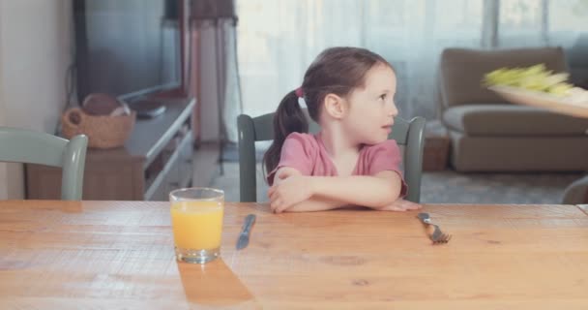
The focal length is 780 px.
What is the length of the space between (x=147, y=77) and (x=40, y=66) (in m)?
0.93

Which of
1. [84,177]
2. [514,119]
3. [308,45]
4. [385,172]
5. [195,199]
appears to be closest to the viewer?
[195,199]

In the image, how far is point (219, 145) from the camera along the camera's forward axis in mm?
5637

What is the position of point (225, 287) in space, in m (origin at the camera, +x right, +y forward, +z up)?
(-0.09, 0.99, -0.17)

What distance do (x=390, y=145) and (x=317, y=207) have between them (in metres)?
0.24

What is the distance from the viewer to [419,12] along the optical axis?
5.53 metres

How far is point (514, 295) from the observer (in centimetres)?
98

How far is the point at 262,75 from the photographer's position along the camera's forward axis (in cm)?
563

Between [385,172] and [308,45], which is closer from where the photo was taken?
[385,172]

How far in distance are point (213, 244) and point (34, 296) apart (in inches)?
10.2

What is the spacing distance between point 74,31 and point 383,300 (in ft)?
8.34

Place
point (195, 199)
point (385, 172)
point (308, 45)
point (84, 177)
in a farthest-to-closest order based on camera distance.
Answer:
point (308, 45), point (84, 177), point (385, 172), point (195, 199)

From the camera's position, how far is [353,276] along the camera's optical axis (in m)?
1.04

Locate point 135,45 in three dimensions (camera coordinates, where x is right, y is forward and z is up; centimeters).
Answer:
(-75, 372, 52)

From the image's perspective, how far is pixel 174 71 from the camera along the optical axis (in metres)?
4.60

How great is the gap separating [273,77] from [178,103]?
1.48 metres

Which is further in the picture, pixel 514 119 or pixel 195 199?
pixel 514 119

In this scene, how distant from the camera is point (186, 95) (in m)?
4.82

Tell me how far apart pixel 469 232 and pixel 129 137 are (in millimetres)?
1877

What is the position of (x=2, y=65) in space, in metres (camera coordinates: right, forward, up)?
(-0.99, 2.65, 0.30)

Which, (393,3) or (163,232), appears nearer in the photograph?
(163,232)

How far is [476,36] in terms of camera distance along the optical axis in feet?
18.4

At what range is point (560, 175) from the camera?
15.7 feet
